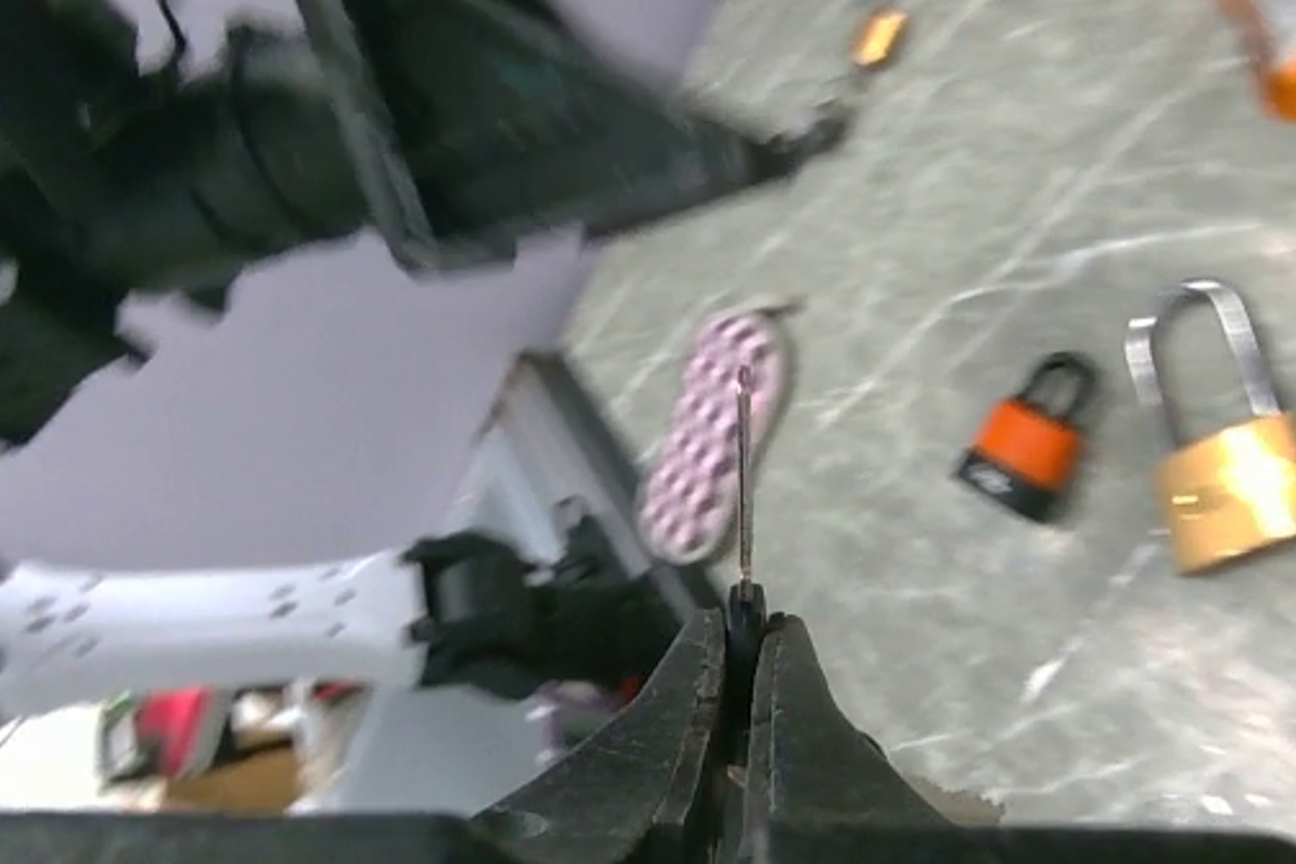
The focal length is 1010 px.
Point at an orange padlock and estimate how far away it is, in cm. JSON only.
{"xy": [1019, 461], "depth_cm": 43.0}
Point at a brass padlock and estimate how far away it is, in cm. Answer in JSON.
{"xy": [1238, 489], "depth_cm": 36.2}
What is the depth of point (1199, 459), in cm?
37.5
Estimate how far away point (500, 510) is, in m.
0.832
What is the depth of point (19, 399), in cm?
31.4
